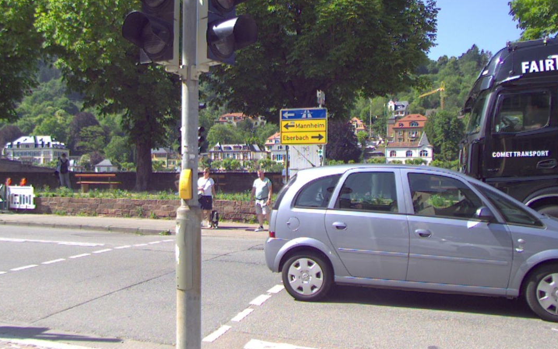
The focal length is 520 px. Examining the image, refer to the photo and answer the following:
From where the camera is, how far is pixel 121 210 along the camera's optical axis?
60.0 feet

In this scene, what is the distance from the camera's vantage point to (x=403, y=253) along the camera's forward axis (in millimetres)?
6018

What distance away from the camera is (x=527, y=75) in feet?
31.4

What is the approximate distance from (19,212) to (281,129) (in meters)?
10.1

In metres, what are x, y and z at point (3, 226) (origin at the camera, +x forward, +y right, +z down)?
(13.90, -7.82, 1.42)

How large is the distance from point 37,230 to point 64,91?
34.8ft

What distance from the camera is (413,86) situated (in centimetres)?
1968

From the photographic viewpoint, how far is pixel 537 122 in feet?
31.4

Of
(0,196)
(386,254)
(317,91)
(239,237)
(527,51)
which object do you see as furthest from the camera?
(317,91)

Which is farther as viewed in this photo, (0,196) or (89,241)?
(0,196)

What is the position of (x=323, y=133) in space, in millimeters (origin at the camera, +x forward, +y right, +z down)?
(16146, 1326, -1215)

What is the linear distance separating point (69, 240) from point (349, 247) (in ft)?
24.0

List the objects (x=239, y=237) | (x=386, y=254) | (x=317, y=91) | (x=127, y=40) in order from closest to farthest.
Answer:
(x=127, y=40)
(x=386, y=254)
(x=239, y=237)
(x=317, y=91)

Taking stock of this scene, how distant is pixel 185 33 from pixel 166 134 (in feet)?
73.6

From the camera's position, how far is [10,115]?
2940cm

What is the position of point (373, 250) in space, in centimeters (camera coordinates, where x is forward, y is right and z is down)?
(604, 106, 83)

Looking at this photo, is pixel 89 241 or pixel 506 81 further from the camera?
pixel 89 241

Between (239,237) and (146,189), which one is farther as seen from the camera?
(146,189)

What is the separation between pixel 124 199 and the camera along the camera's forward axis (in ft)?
60.0

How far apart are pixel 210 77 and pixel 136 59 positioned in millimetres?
18350

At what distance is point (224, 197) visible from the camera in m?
6.50

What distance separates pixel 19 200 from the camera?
19.3m

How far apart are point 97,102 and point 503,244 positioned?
22928mm
